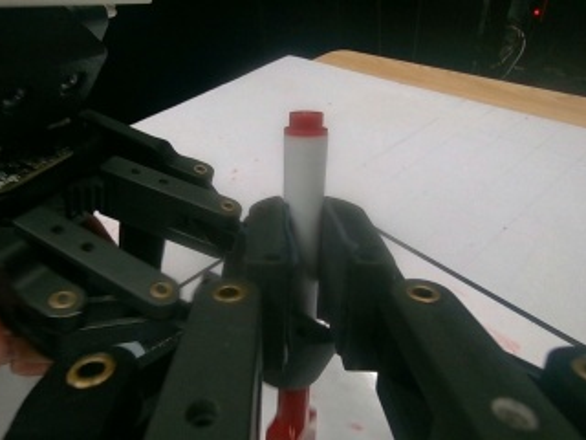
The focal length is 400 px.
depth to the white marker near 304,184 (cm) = 9.4
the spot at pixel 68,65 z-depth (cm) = 10.0
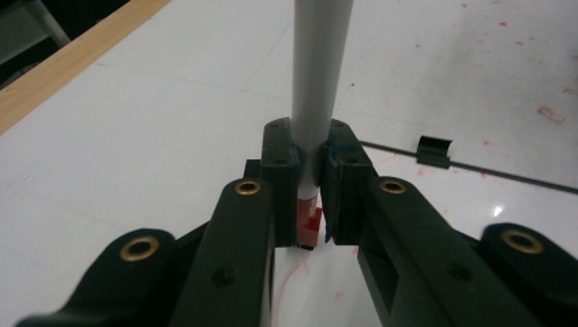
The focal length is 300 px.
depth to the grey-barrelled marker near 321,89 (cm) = 8.0
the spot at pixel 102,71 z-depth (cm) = 25.4
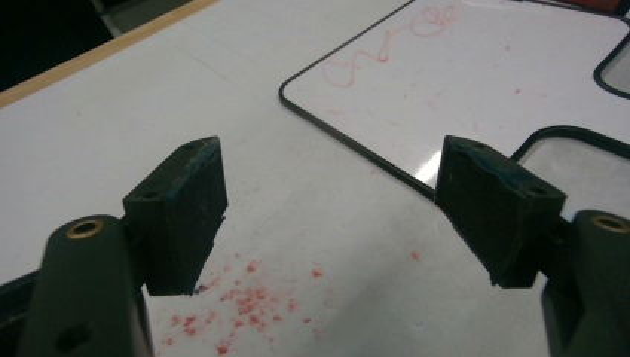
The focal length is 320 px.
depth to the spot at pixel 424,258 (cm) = 14.4
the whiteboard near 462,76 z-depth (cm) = 21.3
